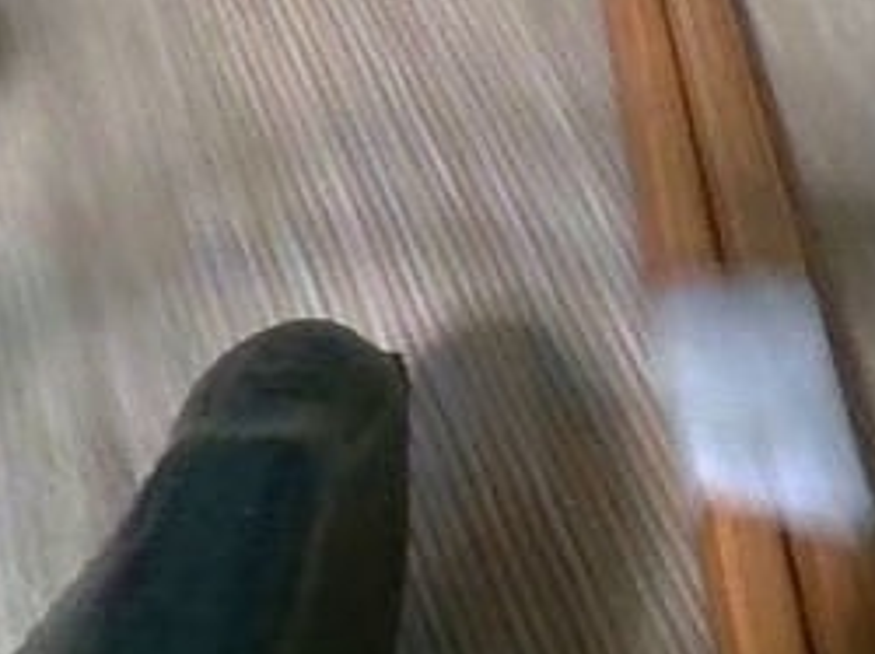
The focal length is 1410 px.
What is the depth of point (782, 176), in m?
0.128
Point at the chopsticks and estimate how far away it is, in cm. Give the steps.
Location: (722, 354)
Edge pixels: (671, 421), (849, 385)
Apparent size = sqrt((849 - 671)^2 + (421 - 385)^2) = 182 px
Real size ≈ 1.5 cm
Distance from the camera = focal length * real size / apparent size = 1410 * 1.5 / 182 = 11.6 cm
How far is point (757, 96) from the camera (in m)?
0.135
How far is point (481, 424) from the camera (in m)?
0.117
